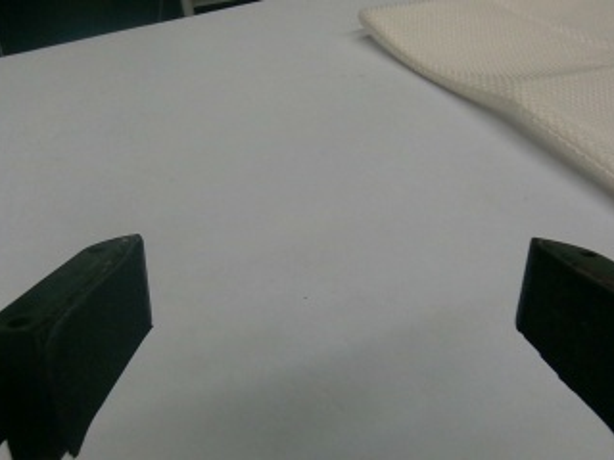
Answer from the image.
What's the depth of the spot at 492,259 in this frame? Answer: about 0.20 metres
What's the depth of the spot at 110,217 in this frame? Answer: about 0.22 metres
What's the depth of the spot at 580,152 in this frame? Answer: about 0.24 metres
What's the depth of the spot at 350,409 in this frame? Answer: about 0.16 metres
What's the depth of the spot at 582,436 in this frame? Answer: about 0.15 metres
What's the depth of the spot at 221,290 in this frame? Answer: about 0.19 metres
Say the depth of the spot at 511,62. Answer: about 0.32 metres
What's the straight distance from the spot at 492,259 over to the spot at 221,290? Answer: about 0.13 metres
